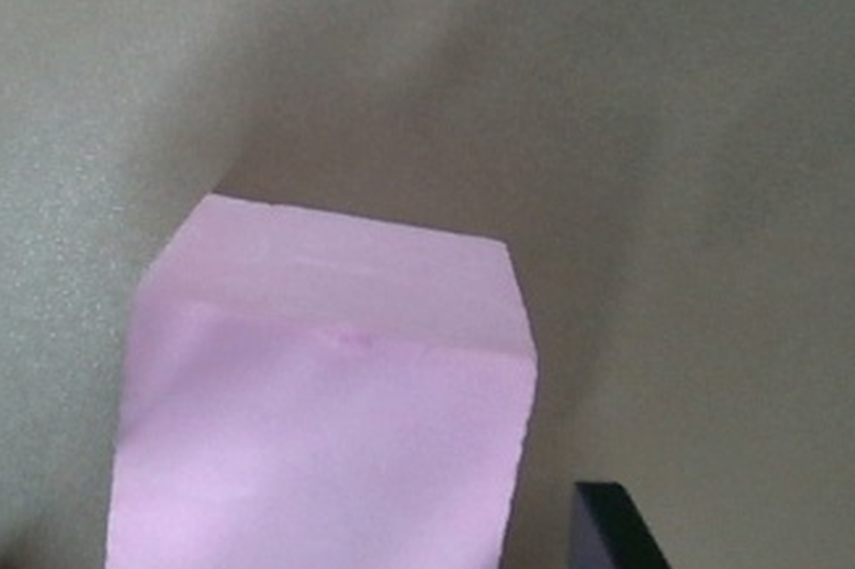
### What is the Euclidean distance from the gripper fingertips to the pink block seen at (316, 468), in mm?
16 millimetres.

